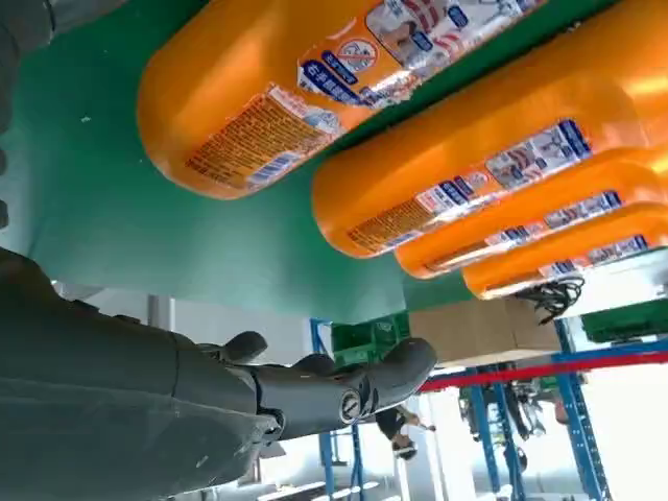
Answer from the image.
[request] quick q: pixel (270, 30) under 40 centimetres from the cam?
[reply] Yes.
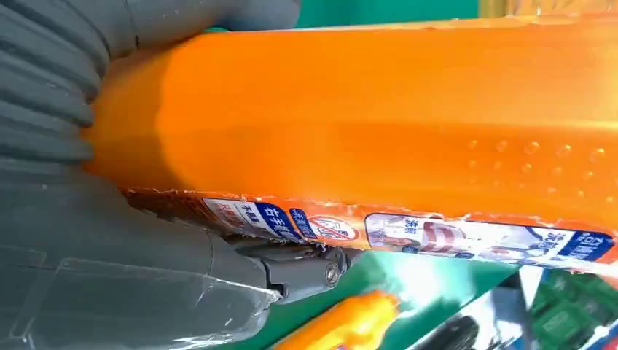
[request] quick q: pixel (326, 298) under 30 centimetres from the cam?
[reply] No.
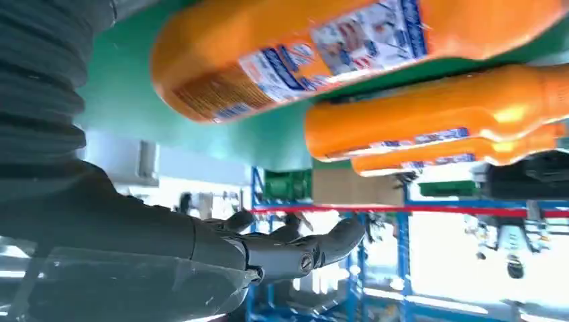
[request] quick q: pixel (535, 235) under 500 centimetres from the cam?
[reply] Yes.
